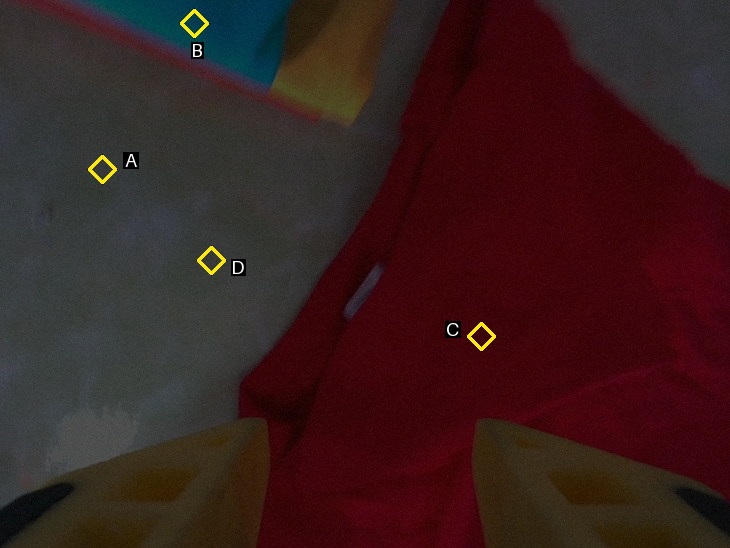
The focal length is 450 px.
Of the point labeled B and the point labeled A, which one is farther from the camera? the point labeled A
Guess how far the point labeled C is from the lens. 215mm
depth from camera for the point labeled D 198mm
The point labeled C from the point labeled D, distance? 130mm
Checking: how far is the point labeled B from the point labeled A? 82mm
